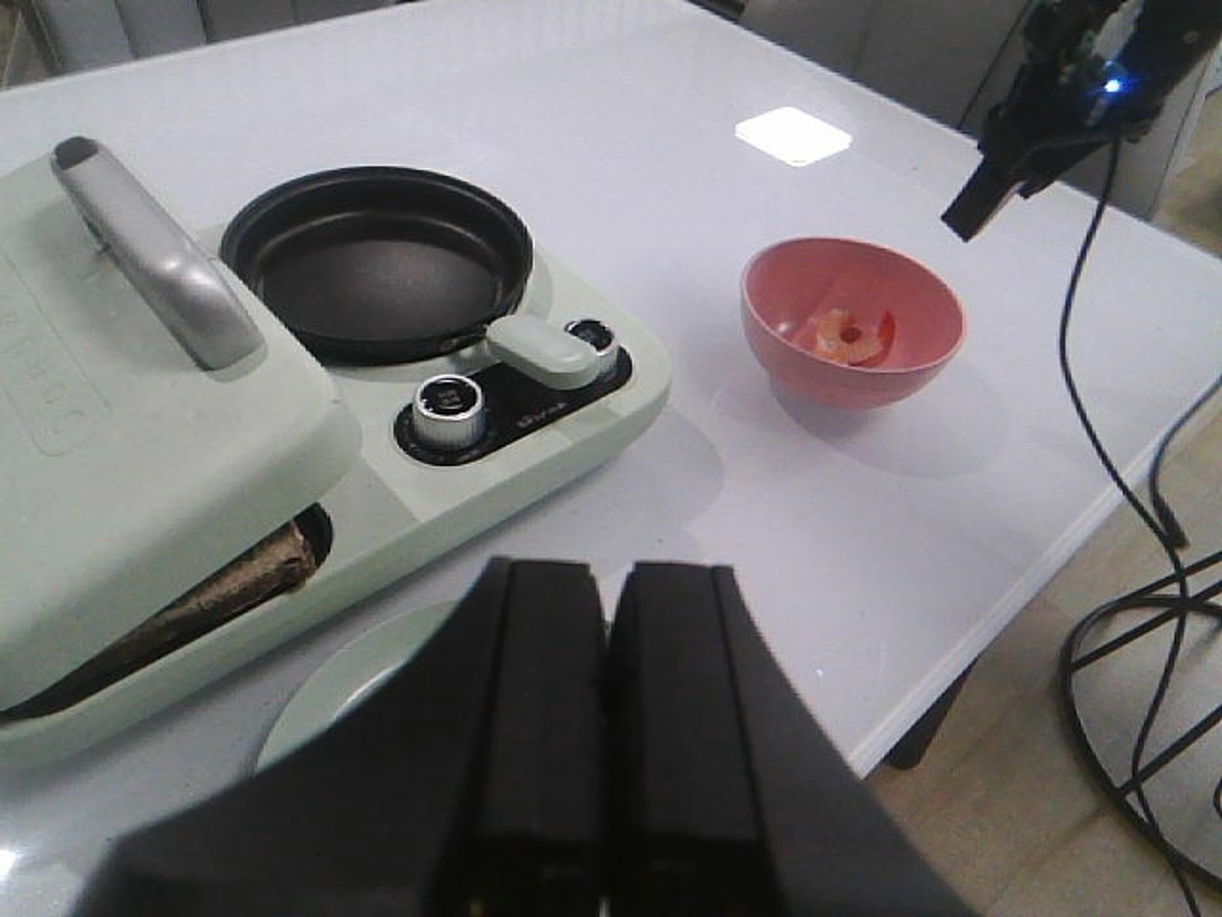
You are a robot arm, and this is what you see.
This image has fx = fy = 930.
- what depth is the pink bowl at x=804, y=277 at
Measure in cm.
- The pink bowl at x=804, y=277 sits about 61.6 centimeters away.
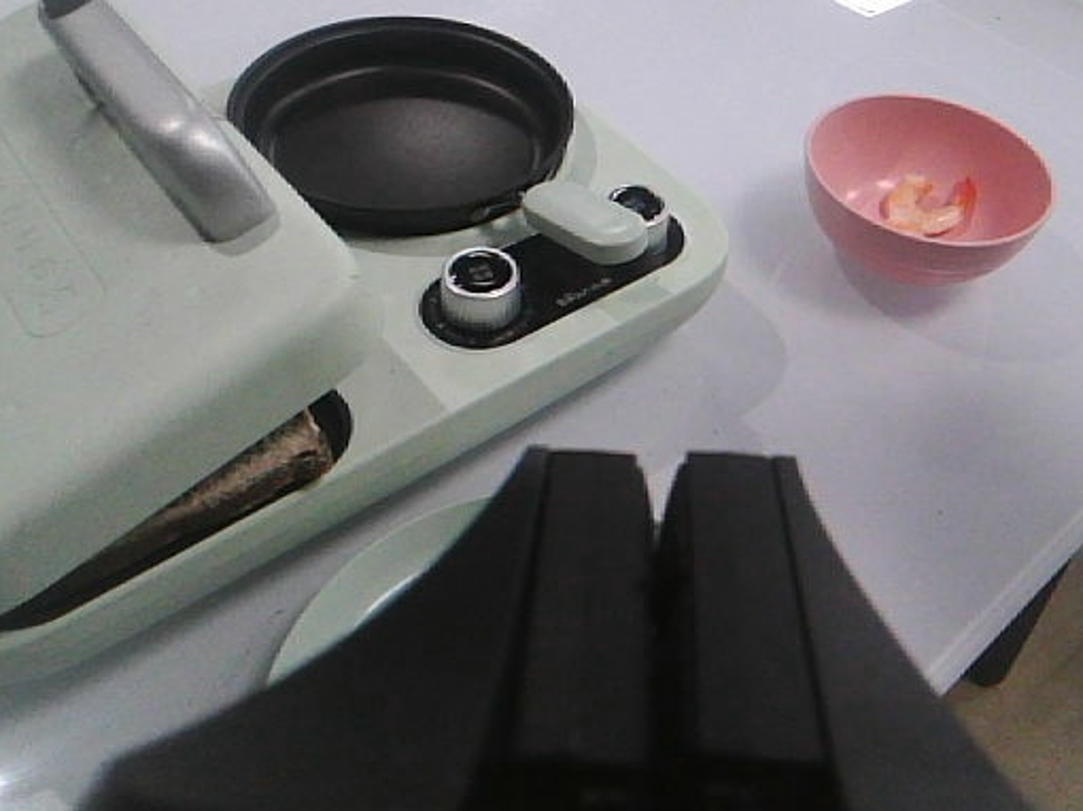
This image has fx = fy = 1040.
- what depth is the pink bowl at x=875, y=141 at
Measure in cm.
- The pink bowl at x=875, y=141 sits about 61.8 centimeters away.
